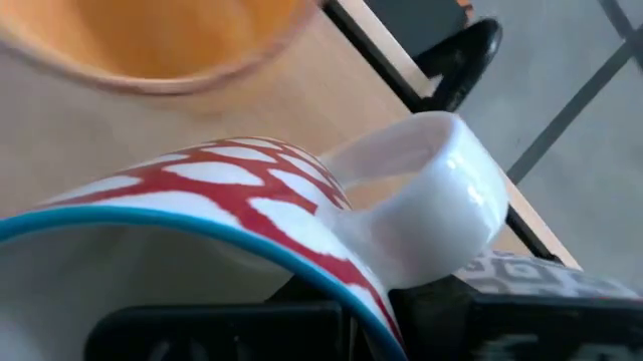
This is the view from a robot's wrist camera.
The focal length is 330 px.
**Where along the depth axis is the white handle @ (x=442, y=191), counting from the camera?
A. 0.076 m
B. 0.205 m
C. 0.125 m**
A

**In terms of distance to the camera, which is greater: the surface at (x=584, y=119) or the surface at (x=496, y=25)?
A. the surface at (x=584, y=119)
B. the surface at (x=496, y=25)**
A

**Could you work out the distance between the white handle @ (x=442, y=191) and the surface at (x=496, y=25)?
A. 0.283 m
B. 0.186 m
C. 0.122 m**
B

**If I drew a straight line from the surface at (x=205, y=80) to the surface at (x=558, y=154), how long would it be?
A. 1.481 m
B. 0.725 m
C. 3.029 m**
A

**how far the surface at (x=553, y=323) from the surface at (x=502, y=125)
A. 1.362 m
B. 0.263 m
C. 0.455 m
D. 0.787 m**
A

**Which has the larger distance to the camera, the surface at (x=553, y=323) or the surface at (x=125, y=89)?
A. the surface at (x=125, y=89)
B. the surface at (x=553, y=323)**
A

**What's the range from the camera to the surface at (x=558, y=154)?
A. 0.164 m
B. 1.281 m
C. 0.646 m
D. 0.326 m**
B

